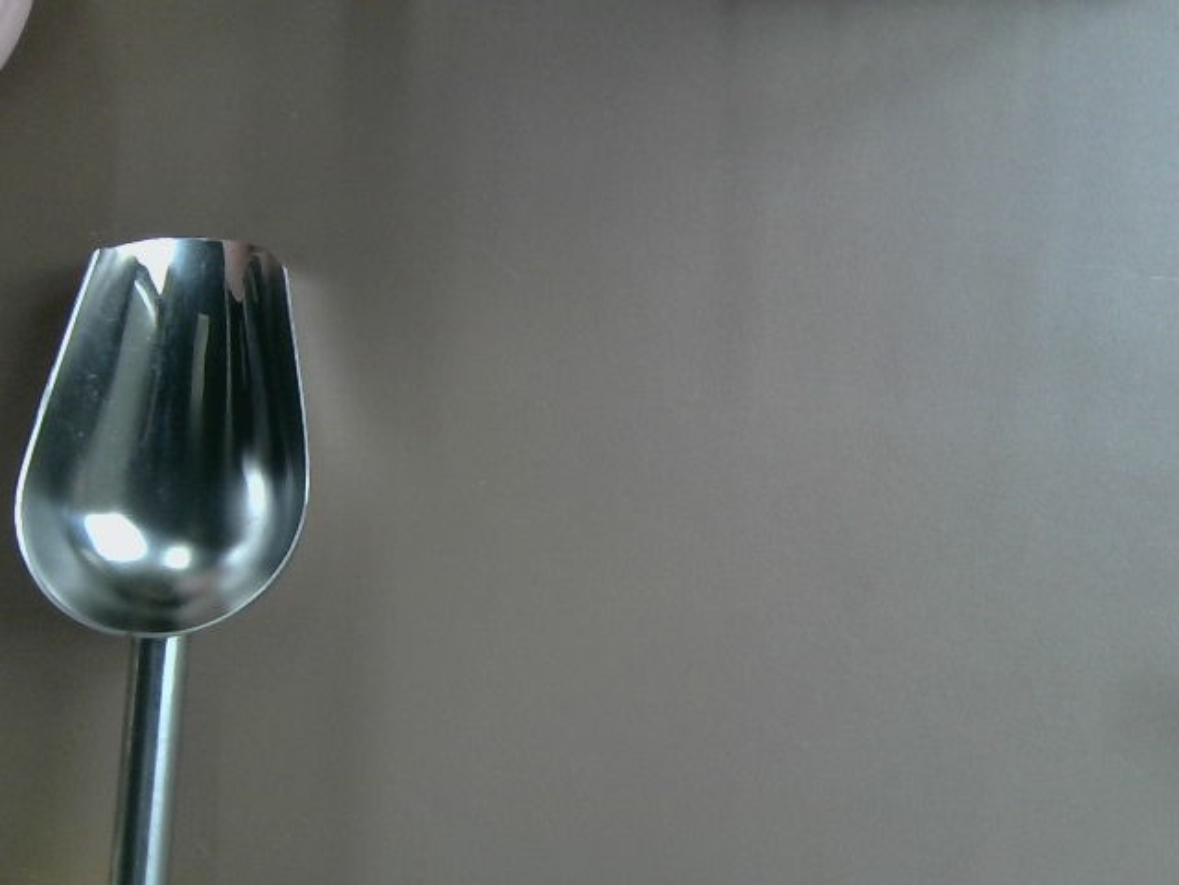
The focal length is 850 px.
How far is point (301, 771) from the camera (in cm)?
33.8
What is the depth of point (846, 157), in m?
0.348
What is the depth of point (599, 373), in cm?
34.2
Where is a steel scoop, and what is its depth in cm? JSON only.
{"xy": [161, 493], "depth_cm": 30.9}
